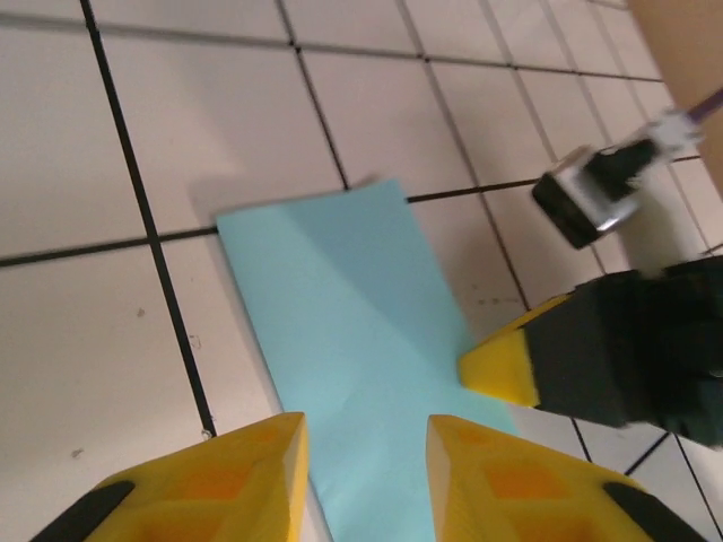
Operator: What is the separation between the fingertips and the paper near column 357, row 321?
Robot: 12.1 centimeters
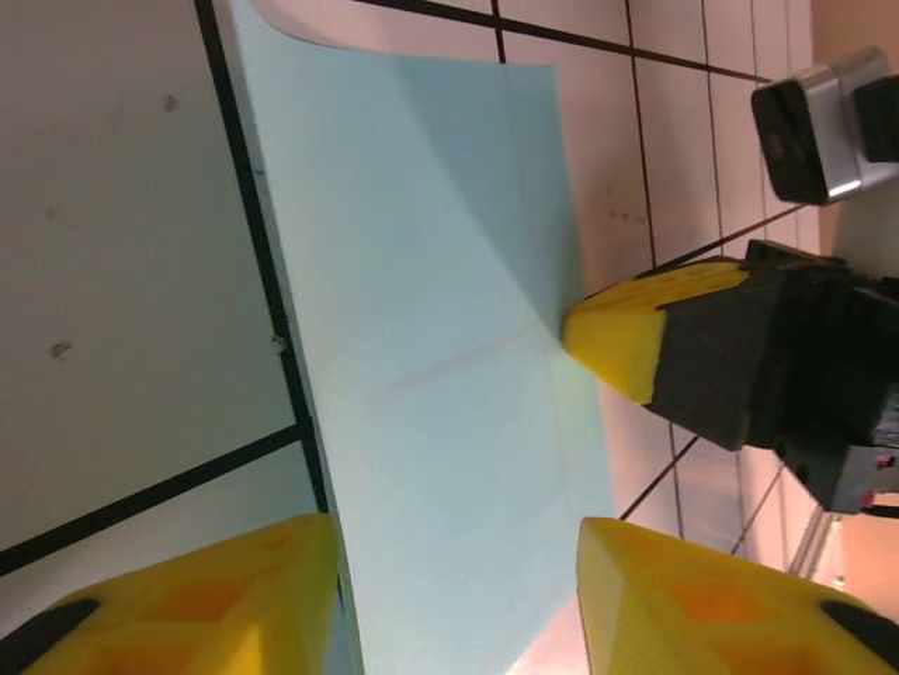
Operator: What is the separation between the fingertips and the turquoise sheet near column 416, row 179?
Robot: 10.0 centimeters
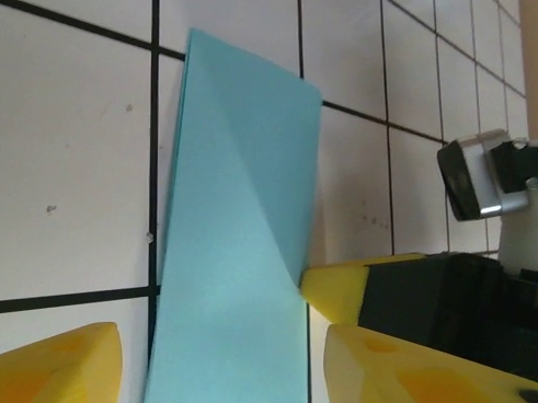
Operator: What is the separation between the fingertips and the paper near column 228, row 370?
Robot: 11.2 centimeters
